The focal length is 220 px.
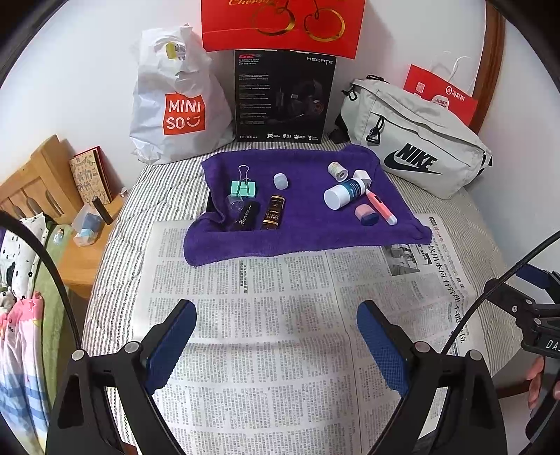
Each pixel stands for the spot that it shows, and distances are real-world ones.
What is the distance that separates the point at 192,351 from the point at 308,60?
0.534 m

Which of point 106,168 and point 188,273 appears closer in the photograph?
point 188,273

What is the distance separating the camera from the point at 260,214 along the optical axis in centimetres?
33.8

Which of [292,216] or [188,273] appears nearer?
[188,273]

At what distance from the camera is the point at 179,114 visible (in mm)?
325

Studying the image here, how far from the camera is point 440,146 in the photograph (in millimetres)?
338

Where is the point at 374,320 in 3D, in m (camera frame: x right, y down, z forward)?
(0.046, 0.036, 0.089)

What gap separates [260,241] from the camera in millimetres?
282

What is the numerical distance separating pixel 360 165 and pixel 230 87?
341mm

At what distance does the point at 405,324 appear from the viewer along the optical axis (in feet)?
0.779

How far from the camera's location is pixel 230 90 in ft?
1.277

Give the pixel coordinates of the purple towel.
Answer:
(307,224)

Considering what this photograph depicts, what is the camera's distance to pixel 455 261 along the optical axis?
30.0 centimetres

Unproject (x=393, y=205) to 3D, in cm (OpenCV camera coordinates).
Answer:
(21.5, -6.9, 35.0)

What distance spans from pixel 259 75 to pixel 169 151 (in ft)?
0.826

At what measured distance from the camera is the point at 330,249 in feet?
1.021

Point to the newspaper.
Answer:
(280, 315)

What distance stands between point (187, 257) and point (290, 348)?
180 mm
